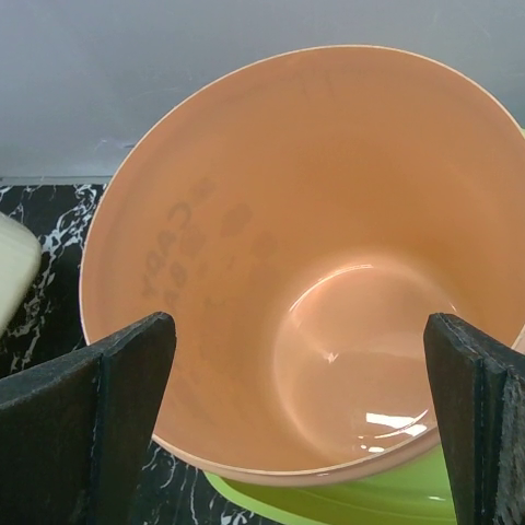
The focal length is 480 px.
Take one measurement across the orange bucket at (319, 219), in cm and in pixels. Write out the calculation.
Actual size ≈ 23.0 cm
Edge pixels: (209, 475), (448, 68)
Apparent size = sqrt((448 - 209)^2 + (475 - 68)^2) = 472 px
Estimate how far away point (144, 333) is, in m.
0.122
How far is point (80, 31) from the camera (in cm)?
45.6
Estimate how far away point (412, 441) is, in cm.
17.7
